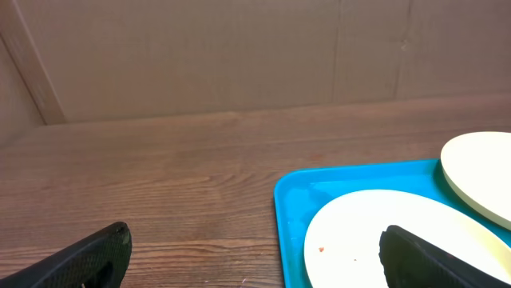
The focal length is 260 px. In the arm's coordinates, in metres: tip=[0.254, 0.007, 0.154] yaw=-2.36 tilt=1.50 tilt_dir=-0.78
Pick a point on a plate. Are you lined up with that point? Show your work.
Plate: pixel (350, 222)
Going straight down, the gripper lands: below the picture
Offset right in the picture ≈ 0.096 m
Offset up in the picture ≈ 0.144 m
Picture right, in the arm's axes = (cos(yaw), sin(yaw)) = (cos(-2.36), sin(-2.36)) = (-0.710, -0.704)
Picture up, in the arm's axes = (-sin(yaw), cos(yaw)) = (0.704, -0.710)
Move = offset right * picture right + offset up * picture up = 0.096 * (-0.710, -0.704) + 0.144 * (0.704, -0.710) = (0.033, -0.170) m
Goal = tip + move = (0.254, 0.007) + (0.033, -0.170) = (0.287, -0.163) m
Distance to move = sqrt(0.033^2 + (-0.170)^2) = 0.173 m
Lined up (within 0.02 m)? 0.173 >= 0.02, so no
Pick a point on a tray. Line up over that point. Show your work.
Tray: pixel (307, 187)
Going straight down, the gripper lands: below the picture
Offset right in the picture ≈ 0.060 m
Offset up in the picture ≈ 0.212 m
Picture right, in the arm's axes = (cos(yaw), sin(yaw)) = (cos(-2.36), sin(-2.36)) = (-0.710, -0.704)
Picture up, in the arm's axes = (-sin(yaw), cos(yaw)) = (0.704, -0.710)
Move = offset right * picture right + offset up * picture up = 0.060 * (-0.710, -0.704) + 0.212 * (0.704, -0.710) = (0.107, -0.193) m
Goal = tip + move = (0.254, 0.007) + (0.107, -0.193) = (0.361, -0.186) m
Distance to move = sqrt(0.107^2 + (-0.193)^2) = 0.221 m
Lined up to begin with (within 0.02 m)? 0.221 >= 0.02, so no
